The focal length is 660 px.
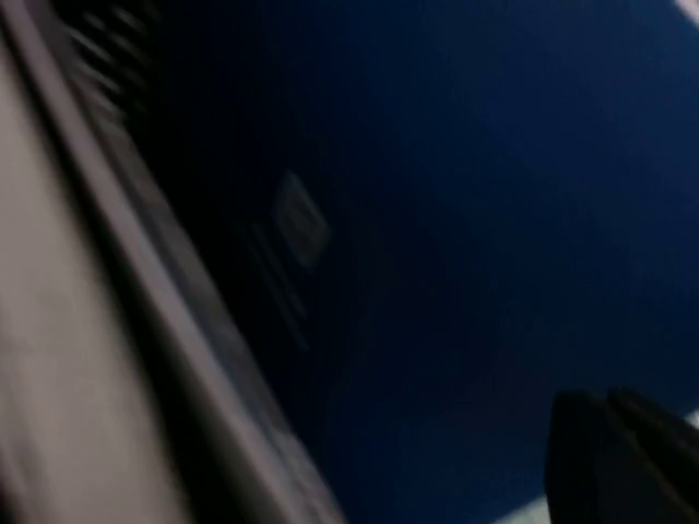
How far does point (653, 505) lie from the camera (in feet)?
0.257

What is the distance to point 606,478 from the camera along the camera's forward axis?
87mm

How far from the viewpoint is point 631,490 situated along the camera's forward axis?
8.2 cm

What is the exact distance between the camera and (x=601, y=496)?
0.081 meters

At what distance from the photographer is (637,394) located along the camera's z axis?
0.112 metres

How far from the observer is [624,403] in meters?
0.106

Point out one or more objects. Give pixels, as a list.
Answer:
- blue book [459,218]
